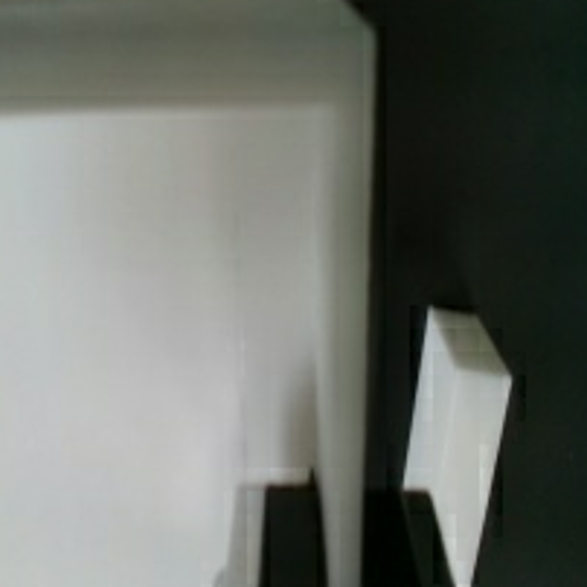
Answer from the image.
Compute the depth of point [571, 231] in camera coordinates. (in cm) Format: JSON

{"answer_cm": 18.4}

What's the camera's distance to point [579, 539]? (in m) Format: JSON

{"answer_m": 0.221}

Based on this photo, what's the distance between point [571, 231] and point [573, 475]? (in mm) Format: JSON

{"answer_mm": 70}

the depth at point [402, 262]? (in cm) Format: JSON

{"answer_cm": 18.4}

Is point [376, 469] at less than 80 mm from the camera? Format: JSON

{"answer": false}

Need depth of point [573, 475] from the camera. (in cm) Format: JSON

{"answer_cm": 21.2}

